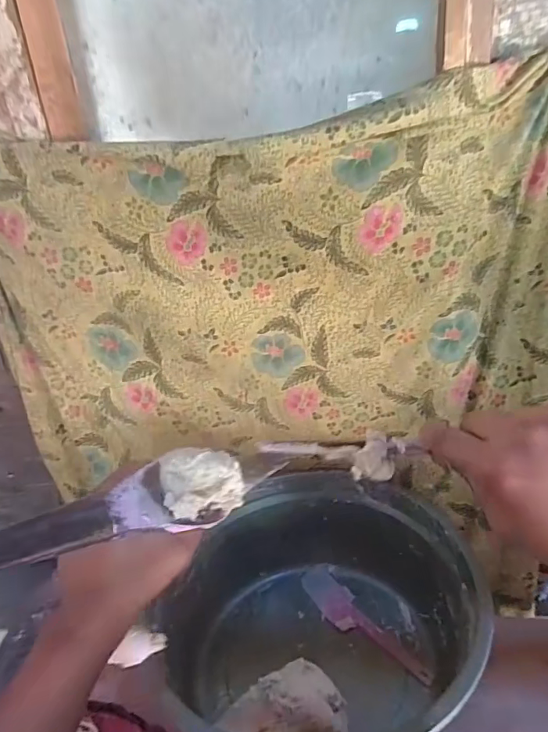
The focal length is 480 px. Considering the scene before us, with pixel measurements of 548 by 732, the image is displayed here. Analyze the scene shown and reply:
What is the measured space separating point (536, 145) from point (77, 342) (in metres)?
0.648

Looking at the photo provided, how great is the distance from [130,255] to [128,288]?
1.72 inches

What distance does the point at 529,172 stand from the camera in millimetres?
576

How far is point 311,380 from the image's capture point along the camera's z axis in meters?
0.669

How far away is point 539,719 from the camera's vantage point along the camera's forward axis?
1.802 feet

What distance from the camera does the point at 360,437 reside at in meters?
0.718

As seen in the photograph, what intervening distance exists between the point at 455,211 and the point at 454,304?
11.1cm

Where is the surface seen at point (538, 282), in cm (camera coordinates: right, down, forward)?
(34.8, -10.9, 61.8)

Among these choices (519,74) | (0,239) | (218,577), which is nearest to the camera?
(519,74)

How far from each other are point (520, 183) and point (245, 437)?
49.9cm

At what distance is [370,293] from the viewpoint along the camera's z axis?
1.965ft

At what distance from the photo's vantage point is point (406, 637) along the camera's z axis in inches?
26.07

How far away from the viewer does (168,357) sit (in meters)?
0.682

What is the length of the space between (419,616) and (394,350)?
1.309 feet

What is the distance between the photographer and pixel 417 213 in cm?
55.4

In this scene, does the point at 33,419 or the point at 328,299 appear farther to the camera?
the point at 33,419

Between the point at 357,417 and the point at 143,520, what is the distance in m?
0.438

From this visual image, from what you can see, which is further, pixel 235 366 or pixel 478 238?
pixel 235 366

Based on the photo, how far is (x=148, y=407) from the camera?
28.43 inches

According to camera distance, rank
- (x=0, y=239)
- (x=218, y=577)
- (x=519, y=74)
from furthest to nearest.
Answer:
(x=218, y=577)
(x=0, y=239)
(x=519, y=74)

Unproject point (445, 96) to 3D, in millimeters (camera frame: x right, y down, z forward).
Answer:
(178, -277, 496)

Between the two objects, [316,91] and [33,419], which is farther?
[33,419]

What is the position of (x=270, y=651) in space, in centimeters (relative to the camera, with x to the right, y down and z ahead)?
(-0.4, 40.6, 66.7)
